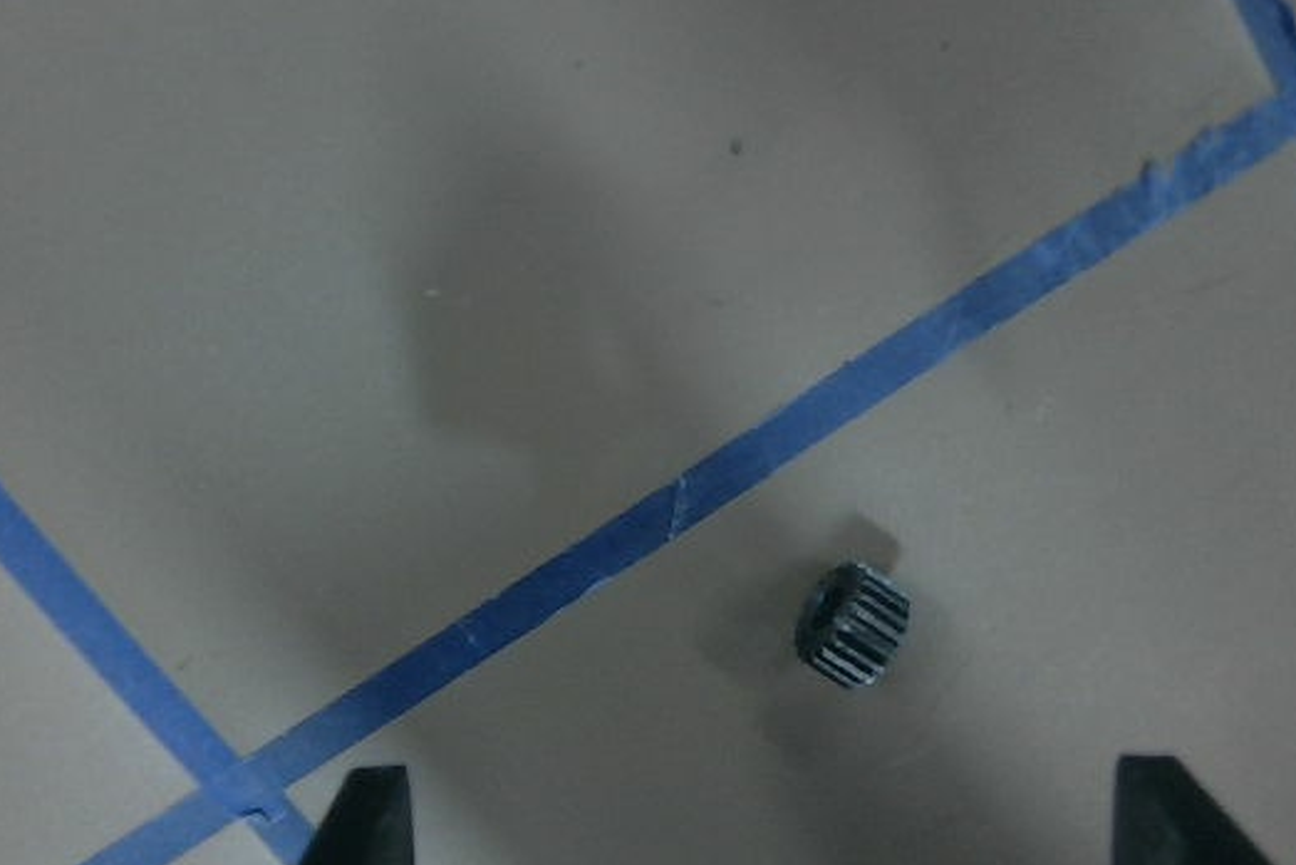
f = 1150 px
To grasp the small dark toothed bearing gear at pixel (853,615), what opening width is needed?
0.019 m
